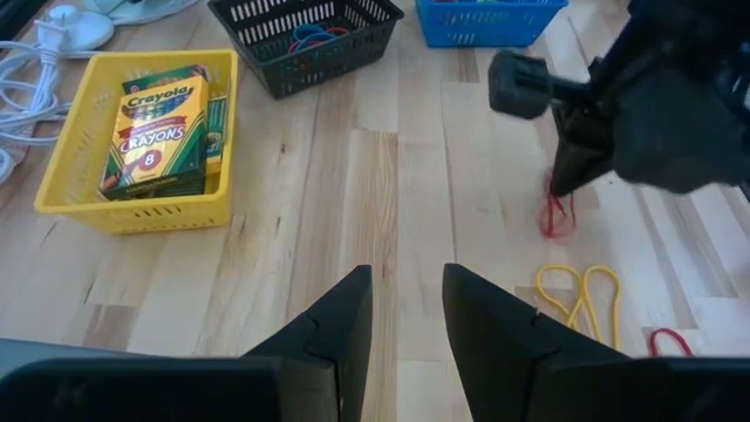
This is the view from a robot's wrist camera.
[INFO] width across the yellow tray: 0.12 metres
